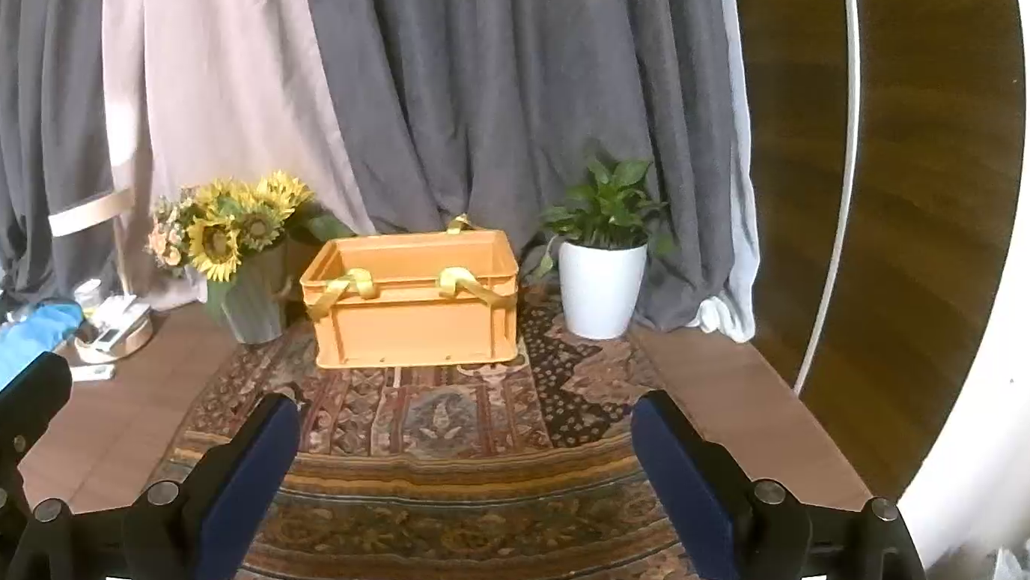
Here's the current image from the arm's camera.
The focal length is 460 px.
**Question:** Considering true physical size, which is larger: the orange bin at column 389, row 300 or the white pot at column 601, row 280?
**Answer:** the orange bin

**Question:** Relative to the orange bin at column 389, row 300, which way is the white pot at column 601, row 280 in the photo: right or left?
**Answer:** right

